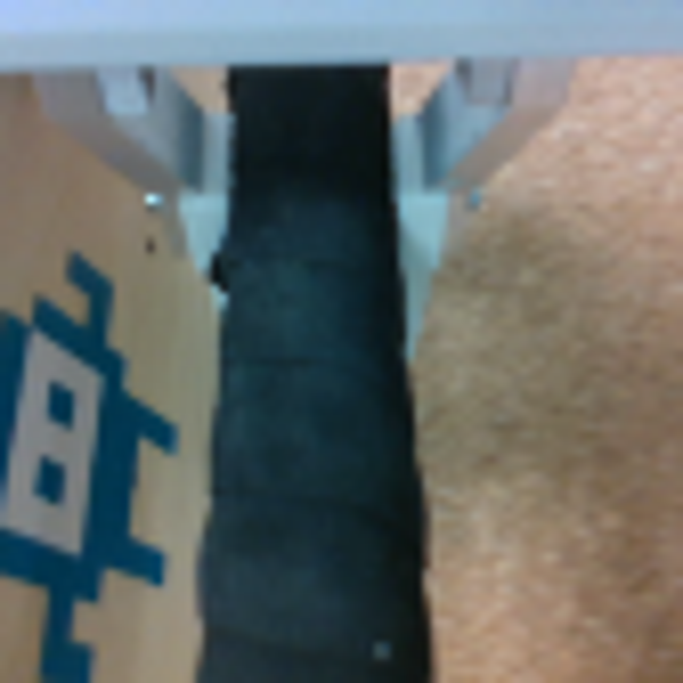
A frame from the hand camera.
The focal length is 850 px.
Euclidean the surface at (638, 150)–the surface at (662, 223) - 1.1 inches
Euclidean the surface at (573, 296)–the surface at (483, 540) - 3.2 inches
Euclidean the surface at (638, 369)–the surface at (654, 345) - 0.3 inches
the surface at (638, 150) z-depth - 10.9 inches
the surface at (662, 223) distance from lens - 10.5 inches
the surface at (573, 296) depth (from camera) - 10.6 inches
distance camera to the surface at (638, 369) - 10.1 inches
the surface at (451, 337) camera depth - 10.9 inches
